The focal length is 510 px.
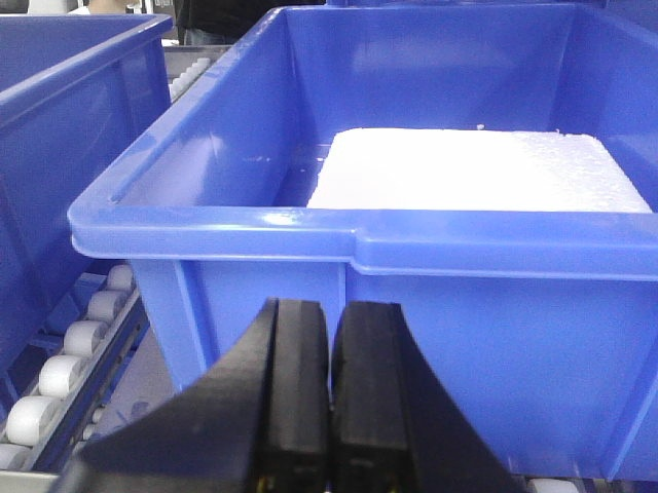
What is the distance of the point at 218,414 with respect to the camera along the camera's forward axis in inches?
2.84

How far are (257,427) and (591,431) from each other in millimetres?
244

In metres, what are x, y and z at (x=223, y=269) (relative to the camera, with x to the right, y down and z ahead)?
(-0.039, 0.019, 0.211)

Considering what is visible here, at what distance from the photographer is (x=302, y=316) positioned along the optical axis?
10.6 centimetres

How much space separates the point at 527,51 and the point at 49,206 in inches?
20.68

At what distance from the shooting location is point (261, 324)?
0.332 feet

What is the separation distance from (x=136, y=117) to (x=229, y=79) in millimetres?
214

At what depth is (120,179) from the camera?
0.221 m

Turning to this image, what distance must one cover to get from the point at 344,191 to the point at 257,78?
140mm

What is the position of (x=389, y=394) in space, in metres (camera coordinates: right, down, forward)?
(0.012, 0.027, 0.082)

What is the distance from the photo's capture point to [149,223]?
0.190 m

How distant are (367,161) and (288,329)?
0.358 m

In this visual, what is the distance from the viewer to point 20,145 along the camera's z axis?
35.1 cm

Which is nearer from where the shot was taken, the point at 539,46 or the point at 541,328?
the point at 541,328

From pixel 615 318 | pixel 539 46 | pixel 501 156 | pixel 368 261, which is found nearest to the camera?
pixel 368 261

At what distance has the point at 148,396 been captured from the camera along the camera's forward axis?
304mm

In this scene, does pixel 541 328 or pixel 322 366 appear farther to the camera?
pixel 541 328

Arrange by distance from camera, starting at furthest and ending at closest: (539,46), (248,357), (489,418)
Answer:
1. (539,46)
2. (489,418)
3. (248,357)

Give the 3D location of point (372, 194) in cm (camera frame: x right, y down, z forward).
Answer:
(4.3, -2.3, 39.5)

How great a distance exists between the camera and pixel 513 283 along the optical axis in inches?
7.87

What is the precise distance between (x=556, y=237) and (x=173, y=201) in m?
0.178

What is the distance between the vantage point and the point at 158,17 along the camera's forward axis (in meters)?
0.584
